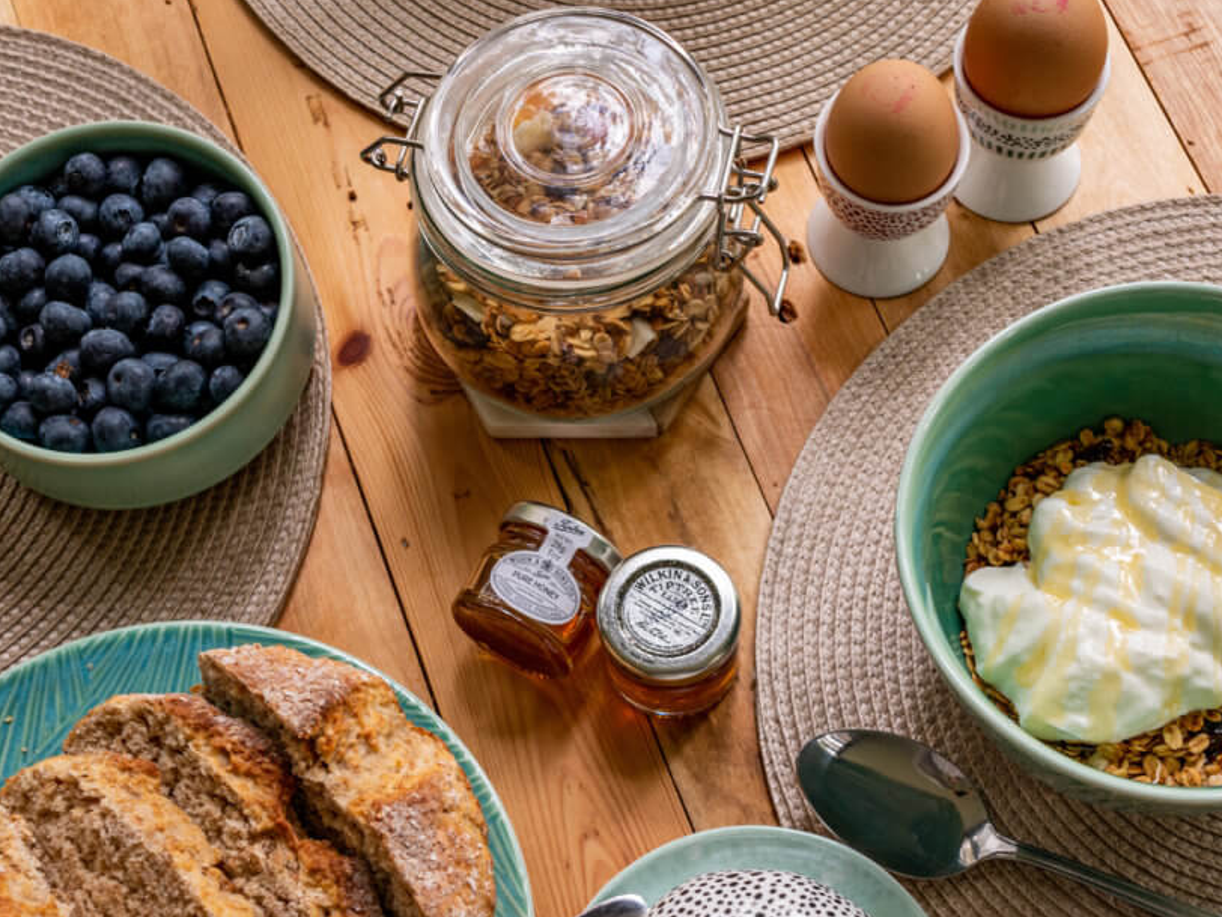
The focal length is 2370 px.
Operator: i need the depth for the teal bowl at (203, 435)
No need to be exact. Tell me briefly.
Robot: 0.74 m or so.
